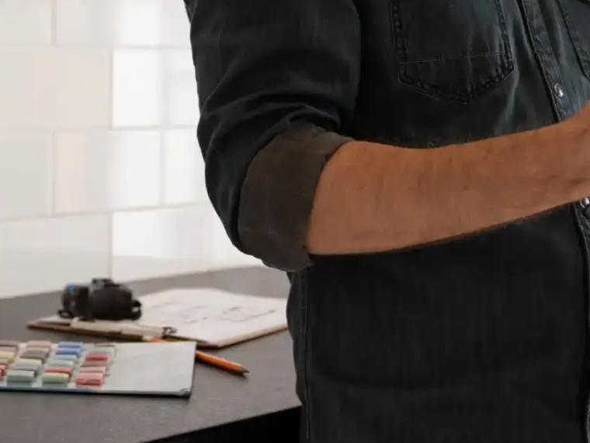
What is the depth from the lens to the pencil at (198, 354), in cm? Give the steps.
Edge pixels: (149, 338), (247, 374)
True size parallel to the image plane ≈ 10.0 cm
Size in the image = sqrt((247 - 149)^2 + (374 - 338)^2) = 104 px
Focal length ≈ 1400 px
Depth = focal length * true size / size in the image = 1400 * 10.0 / 104 = 134.6 cm
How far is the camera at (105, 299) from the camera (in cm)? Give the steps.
Edge pixels: (60, 301), (140, 302)
True size parallel to the image plane ≈ 8.9 cm
Size in the image = sqrt((140 - 60)^2 + (302 - 301)^2) = 80 px
Depth = focal length * true size / size in the image = 1400 * 8.9 / 80 = 155.8 cm
